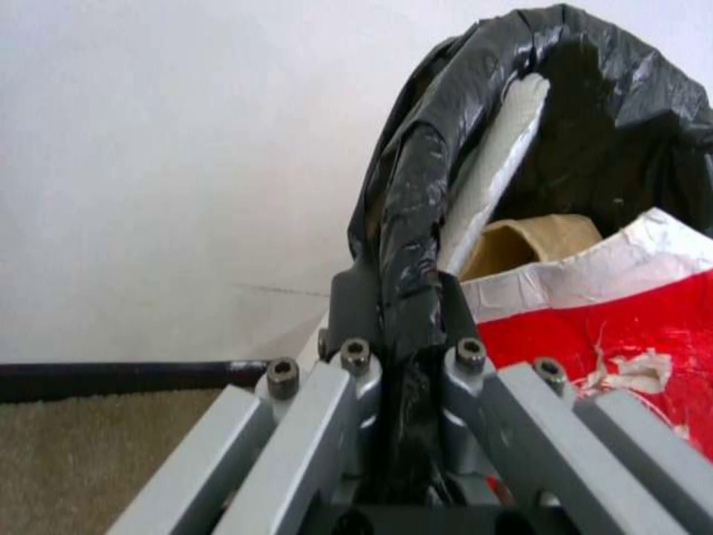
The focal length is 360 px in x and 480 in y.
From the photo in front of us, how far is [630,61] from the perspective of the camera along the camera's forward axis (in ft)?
0.451

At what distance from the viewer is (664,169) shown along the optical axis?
153 millimetres

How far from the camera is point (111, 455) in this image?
0.418m

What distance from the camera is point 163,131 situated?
0.820ft

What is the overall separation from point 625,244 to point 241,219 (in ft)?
0.952

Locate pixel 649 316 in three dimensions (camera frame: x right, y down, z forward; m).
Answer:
(0.093, 0.012, 0.113)

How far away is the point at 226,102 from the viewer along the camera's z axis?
25.0 cm

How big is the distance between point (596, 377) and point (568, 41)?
90 millimetres

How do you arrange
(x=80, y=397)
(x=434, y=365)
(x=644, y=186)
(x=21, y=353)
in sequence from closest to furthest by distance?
(x=434, y=365) < (x=644, y=186) < (x=21, y=353) < (x=80, y=397)

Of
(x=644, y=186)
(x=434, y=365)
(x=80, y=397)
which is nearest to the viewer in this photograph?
(x=434, y=365)

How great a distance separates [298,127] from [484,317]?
0.199m

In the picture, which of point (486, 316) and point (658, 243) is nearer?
point (658, 243)

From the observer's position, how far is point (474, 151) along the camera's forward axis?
122mm

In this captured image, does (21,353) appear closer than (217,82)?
No

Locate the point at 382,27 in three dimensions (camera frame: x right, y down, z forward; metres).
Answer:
(0.019, -0.123, 0.245)

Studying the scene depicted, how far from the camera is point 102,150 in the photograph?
9.69 inches

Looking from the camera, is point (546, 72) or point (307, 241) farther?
point (307, 241)

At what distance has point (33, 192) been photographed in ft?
0.825

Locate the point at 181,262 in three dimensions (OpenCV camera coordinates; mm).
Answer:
(-166, -3, 344)

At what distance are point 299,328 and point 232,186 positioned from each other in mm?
224

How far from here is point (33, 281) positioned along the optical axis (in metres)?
0.306

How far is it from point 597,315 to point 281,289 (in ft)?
1.132

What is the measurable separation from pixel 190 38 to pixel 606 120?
0.221 metres
